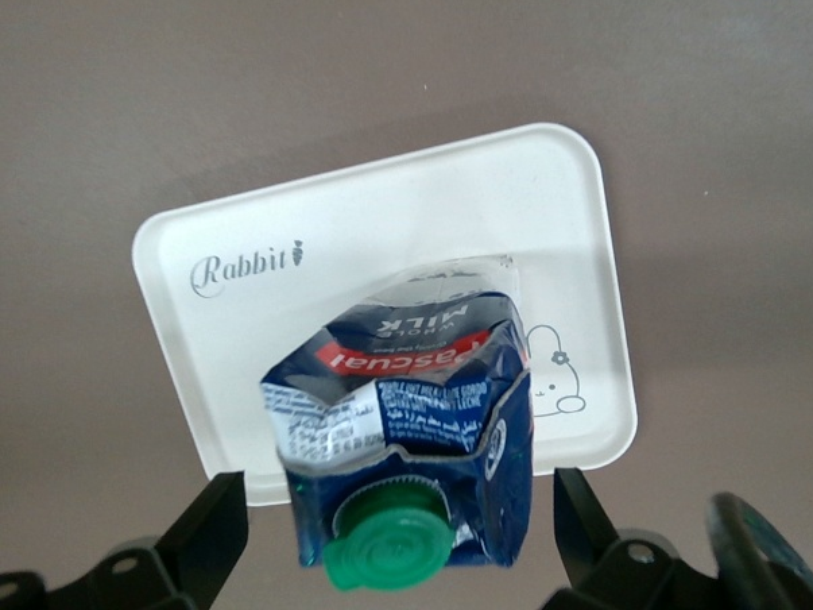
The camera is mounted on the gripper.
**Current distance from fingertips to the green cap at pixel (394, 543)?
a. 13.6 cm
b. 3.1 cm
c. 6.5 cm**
b.

